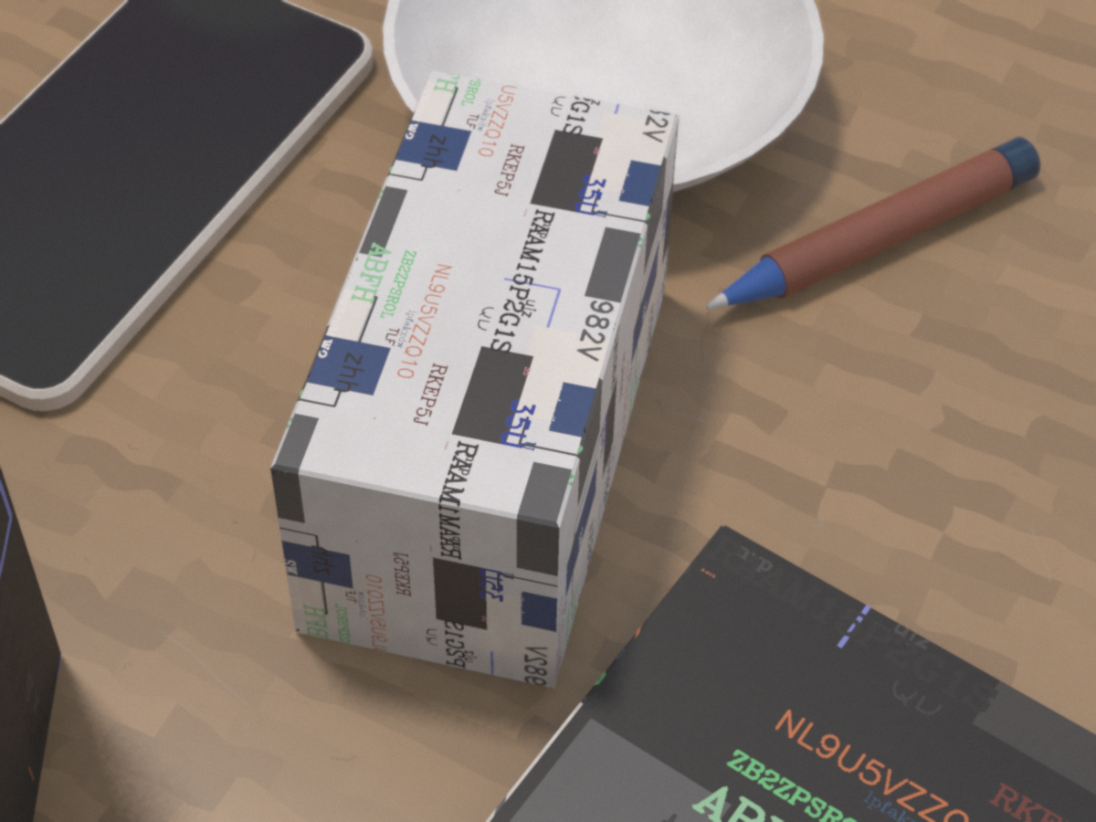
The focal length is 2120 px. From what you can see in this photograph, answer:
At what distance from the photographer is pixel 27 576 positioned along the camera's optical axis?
46.6 cm

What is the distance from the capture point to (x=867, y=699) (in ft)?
1.570

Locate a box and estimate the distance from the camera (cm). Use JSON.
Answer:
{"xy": [479, 379], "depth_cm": 46.8}

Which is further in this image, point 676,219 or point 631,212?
point 676,219

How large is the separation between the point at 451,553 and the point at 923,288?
17.9 centimetres

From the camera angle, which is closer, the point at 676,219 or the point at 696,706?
the point at 696,706

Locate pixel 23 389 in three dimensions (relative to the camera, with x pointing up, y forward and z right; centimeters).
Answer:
(0.5, 54.0, -13.4)

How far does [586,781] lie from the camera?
1.526ft

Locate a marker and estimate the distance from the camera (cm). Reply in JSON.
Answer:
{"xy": [885, 223], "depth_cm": 57.4}

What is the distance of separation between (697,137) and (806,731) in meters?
0.199

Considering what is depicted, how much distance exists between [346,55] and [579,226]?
0.150m

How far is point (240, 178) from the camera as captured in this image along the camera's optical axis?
1.922 feet

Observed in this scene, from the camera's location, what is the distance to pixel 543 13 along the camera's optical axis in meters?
0.632

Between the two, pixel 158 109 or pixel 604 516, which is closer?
pixel 604 516

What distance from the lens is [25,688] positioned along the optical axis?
465mm

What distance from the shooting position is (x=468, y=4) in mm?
622

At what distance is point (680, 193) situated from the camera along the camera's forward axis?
59.6 centimetres

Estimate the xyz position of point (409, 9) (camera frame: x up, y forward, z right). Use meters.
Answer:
(0.114, 0.604, -0.039)

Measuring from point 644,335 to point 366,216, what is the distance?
9.5cm
